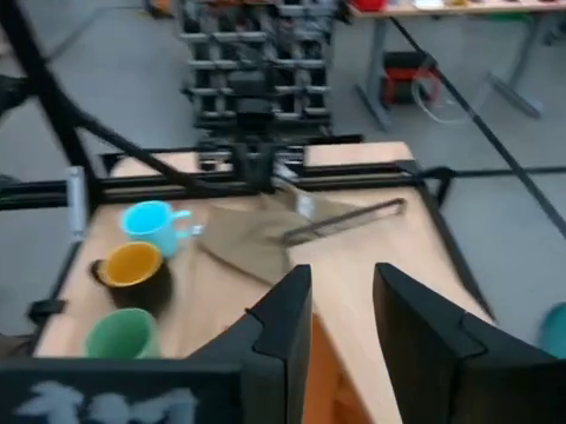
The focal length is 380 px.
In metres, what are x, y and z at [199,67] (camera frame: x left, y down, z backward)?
(0.479, -0.840, -2.237)

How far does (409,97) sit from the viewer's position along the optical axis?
2770 millimetres

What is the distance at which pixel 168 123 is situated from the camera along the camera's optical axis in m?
2.65

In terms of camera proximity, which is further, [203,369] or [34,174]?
[34,174]

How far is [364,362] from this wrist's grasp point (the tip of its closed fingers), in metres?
0.37

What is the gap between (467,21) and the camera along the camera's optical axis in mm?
4098

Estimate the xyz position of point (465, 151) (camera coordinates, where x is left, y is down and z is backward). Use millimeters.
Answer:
(-1190, -396, -2407)

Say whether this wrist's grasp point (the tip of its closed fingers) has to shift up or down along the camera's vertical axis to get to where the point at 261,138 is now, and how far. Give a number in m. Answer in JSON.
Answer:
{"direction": "up", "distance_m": 0.150}

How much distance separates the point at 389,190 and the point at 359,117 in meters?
1.93

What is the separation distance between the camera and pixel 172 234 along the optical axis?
0.72m

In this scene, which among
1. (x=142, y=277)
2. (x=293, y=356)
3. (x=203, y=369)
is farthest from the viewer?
(x=142, y=277)

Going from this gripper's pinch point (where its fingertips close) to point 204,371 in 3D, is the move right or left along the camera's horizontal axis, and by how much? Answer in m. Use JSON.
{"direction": "left", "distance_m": 0.024}

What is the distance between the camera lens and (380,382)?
419 mm

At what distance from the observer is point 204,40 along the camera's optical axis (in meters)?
2.13

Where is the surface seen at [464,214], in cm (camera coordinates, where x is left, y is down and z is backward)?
(-97.3, 1.6, -198.1)

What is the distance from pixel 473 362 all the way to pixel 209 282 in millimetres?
681

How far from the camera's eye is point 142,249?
0.63 meters

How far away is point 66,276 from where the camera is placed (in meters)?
0.73

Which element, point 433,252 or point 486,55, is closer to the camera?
point 433,252

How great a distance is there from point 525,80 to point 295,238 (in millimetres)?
3306

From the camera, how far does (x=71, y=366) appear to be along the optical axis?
36mm

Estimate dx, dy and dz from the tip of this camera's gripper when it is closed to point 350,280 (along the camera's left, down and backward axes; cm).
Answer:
(-7.7, 7.6, -41.2)

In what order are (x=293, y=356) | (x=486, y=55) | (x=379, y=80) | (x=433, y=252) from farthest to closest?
(x=486, y=55)
(x=379, y=80)
(x=433, y=252)
(x=293, y=356)

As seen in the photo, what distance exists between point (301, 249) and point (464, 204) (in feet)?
5.81

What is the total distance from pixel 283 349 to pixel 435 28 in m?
4.65

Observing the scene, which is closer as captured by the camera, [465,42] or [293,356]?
[293,356]

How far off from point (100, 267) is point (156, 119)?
7.330ft
